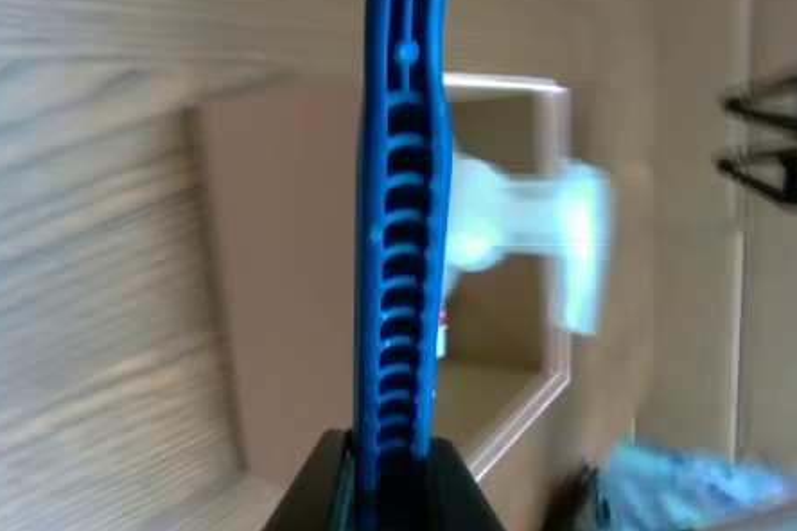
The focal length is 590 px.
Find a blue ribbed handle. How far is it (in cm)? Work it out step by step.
Position in the image: (406, 130)
Opposite edges: (357, 250), (441, 254)
Span in the image = √((441 - 357)² + (254 - 250)²) = 84 px
Physical span ≈ 1.1 cm
Distance from the camera = focal length × physical span / span in the image = 590 × 1.1 / 84 = 7.7 cm
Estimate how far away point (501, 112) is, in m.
0.363
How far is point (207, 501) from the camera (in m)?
0.278
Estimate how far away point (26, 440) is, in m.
0.211
